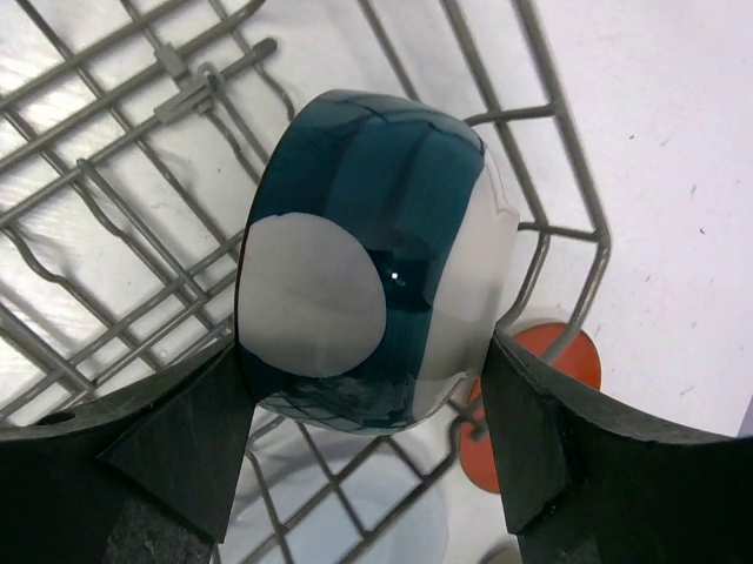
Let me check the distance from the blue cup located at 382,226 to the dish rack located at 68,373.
Approximately 6.4 inches.
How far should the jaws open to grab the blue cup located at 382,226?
Approximately 2.7 inches.
